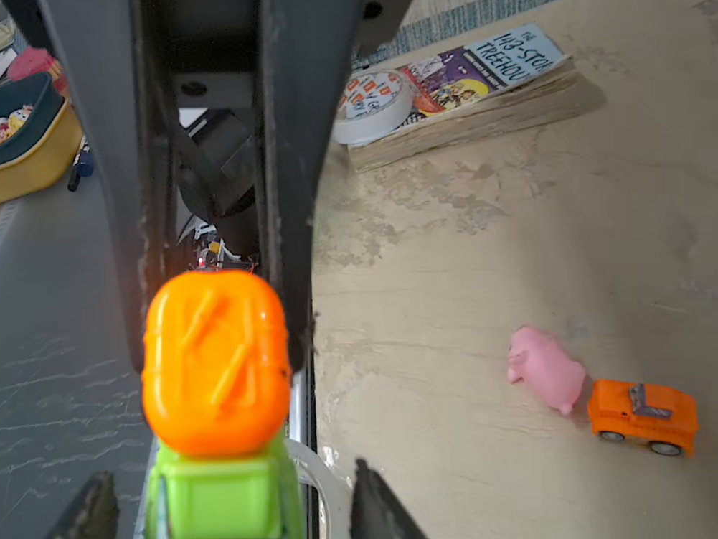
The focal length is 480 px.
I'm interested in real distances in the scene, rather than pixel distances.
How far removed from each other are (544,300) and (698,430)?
0.327 feet

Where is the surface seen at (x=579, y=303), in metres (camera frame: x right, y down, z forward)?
(0.138, 0.019, 0.373)

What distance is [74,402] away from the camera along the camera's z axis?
1.366 feet

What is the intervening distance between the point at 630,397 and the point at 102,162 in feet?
0.99

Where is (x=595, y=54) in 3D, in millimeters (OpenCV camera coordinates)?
(213, -192, 515)

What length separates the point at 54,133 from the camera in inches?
24.72

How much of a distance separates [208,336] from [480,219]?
37.5 centimetres

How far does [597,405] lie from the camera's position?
313 mm

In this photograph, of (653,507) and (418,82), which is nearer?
(653,507)

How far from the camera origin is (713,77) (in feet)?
1.52

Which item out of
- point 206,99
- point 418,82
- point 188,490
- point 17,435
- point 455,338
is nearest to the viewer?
point 188,490

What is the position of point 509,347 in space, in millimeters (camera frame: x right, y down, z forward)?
(93, 47, 365)

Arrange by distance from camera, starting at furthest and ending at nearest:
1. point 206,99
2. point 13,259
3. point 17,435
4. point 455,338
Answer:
point 13,259 > point 17,435 > point 455,338 > point 206,99

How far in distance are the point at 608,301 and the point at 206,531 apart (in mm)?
344

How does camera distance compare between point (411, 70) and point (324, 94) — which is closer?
point (324, 94)

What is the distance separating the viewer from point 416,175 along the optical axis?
480mm

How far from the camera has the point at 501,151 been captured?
0.47 m

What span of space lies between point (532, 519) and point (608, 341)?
115 millimetres

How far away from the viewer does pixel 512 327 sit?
1.222 ft

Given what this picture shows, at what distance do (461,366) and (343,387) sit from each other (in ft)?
0.27

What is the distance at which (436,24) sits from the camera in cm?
66.4

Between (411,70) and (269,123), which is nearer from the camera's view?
(269,123)

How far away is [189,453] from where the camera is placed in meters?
0.08
